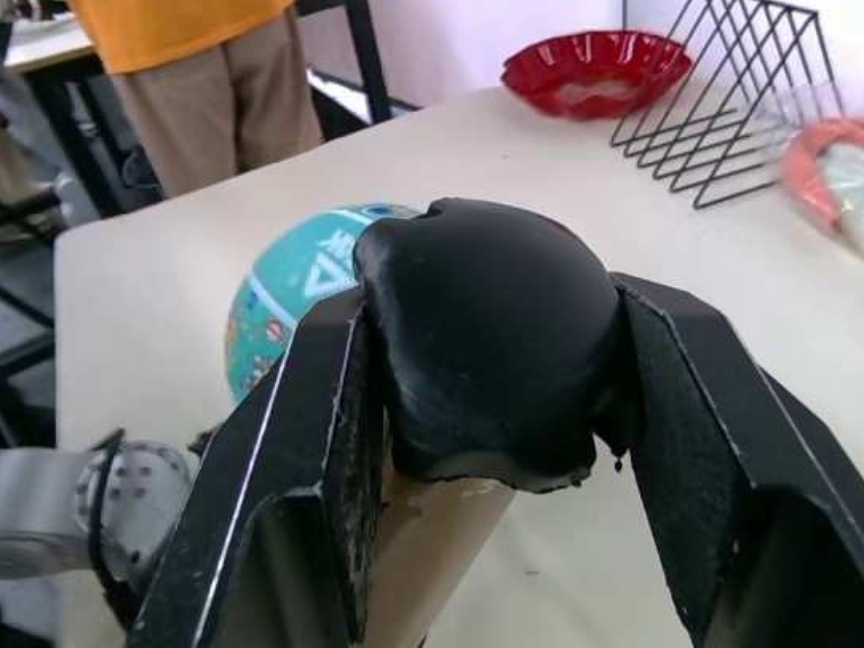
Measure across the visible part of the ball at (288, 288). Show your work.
Actual span ~ 11.9 cm
Endpoints: (225, 353), (373, 203)
Span in the image = sqrt((373 - 225)**2 + (353 - 203)**2) = 211 px
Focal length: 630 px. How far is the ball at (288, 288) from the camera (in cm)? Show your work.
Distance from the camera = focal length * actual span / span in the image = 630 * 11.9 / 211 = 35.5 cm
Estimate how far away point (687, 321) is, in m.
0.074
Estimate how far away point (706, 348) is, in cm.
6.9
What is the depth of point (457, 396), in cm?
7.3
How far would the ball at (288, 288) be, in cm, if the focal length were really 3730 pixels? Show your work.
Distance from the camera = focal length * actual span / span in the image = 3730 * 11.9 / 211 = 210.4 cm
